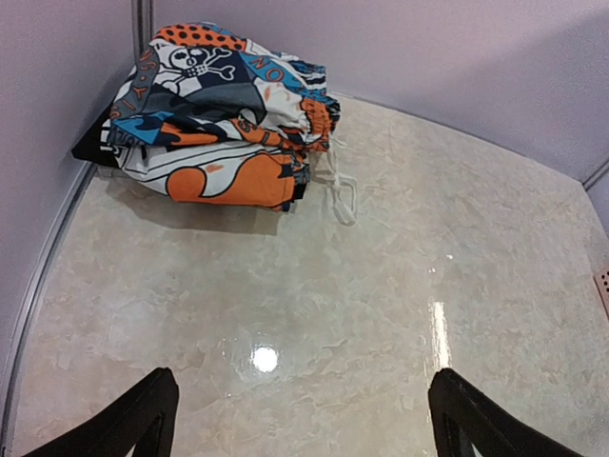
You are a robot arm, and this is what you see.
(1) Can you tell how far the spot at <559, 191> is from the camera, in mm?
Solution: Maybe 616 mm.
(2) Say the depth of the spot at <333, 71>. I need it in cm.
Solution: That's 54.9 cm.
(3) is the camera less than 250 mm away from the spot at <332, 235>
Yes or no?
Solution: No.
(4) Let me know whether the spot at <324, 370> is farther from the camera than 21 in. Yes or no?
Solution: No.
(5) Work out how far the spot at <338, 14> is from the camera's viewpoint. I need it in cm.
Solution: Around 45.7 cm.
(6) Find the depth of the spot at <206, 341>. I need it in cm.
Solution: 28.6 cm, roughly.
